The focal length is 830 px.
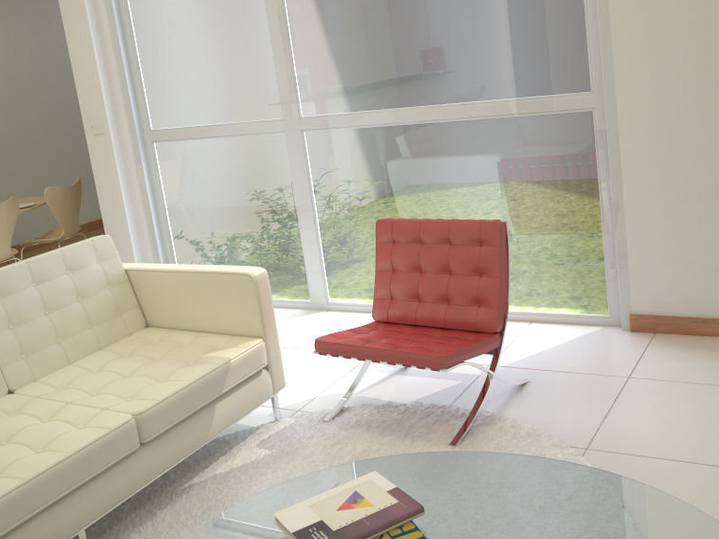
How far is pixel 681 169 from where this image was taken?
13.2 feet

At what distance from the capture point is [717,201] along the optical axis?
13.1 feet

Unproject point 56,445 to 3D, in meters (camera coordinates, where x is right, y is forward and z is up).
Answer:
(-1.05, 2.98, -0.61)

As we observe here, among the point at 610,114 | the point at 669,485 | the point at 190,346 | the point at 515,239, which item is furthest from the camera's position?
the point at 515,239

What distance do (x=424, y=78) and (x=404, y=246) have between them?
1.19 m

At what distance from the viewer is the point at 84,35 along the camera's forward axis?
18.7 ft

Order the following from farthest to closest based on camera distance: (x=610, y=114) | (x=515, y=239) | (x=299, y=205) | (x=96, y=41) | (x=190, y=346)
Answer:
(x=96, y=41) → (x=299, y=205) → (x=515, y=239) → (x=610, y=114) → (x=190, y=346)

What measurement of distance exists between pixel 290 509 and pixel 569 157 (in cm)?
273

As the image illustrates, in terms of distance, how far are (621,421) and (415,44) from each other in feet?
7.72

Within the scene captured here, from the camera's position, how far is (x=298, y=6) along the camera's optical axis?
4.95 m

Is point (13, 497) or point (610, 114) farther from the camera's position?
point (610, 114)

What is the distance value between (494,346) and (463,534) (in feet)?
5.26

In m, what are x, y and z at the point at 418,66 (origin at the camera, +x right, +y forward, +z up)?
(0.34, 4.66, 1.16)

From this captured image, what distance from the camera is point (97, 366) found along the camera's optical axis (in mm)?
3726

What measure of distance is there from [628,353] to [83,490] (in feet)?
8.51

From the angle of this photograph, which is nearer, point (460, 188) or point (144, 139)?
point (460, 188)

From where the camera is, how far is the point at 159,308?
4082 millimetres

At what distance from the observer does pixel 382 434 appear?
3.67m

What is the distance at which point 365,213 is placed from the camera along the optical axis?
514 centimetres

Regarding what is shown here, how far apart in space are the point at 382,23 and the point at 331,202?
117 centimetres

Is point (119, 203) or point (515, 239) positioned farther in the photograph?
point (119, 203)

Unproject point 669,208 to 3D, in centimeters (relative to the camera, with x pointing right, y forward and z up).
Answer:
(156, 412, 30)

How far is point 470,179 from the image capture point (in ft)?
15.4
